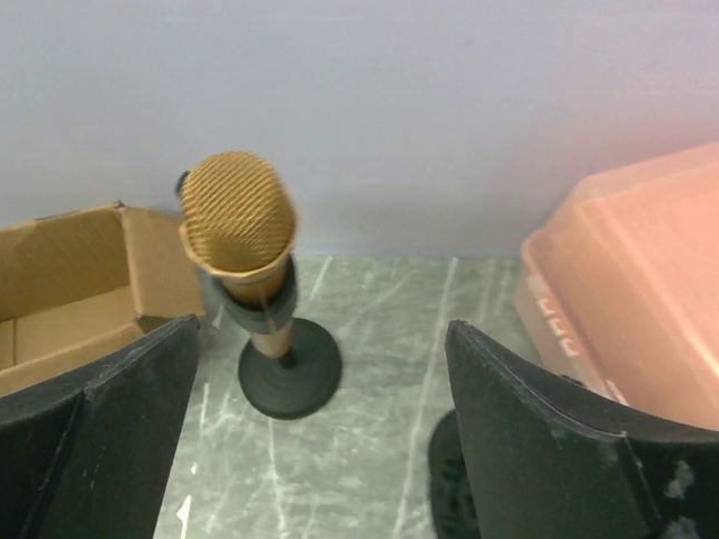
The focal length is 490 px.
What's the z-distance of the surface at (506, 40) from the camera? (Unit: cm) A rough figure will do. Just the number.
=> 36
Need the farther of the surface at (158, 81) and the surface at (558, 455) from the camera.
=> surface at (158, 81)
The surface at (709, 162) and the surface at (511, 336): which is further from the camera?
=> surface at (511, 336)
